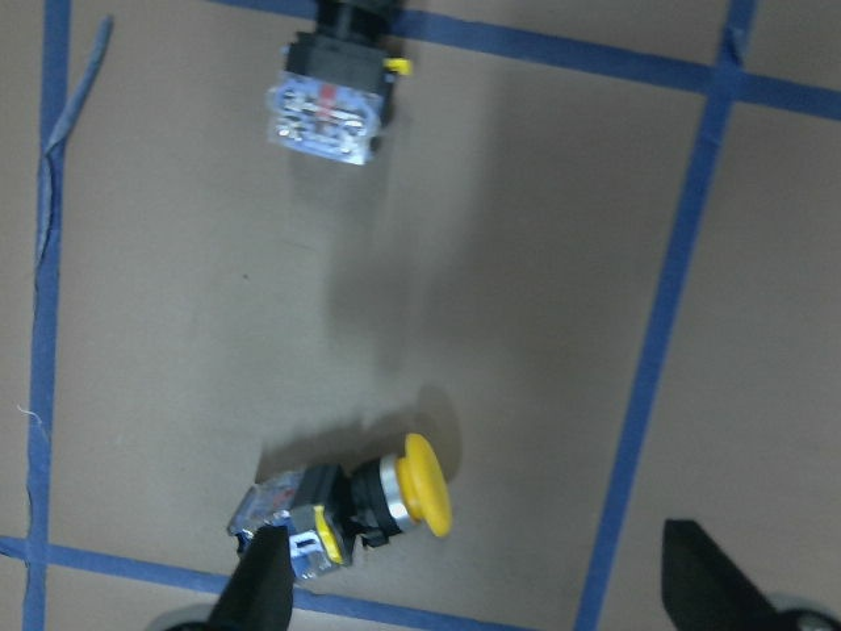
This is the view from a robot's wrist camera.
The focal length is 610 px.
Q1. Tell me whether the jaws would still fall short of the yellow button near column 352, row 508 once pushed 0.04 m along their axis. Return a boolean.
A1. True

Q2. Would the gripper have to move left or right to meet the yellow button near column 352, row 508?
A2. Easy: left.

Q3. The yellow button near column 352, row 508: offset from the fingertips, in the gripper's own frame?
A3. Go 0.039 m to the left, 0.021 m down and 0.065 m forward.

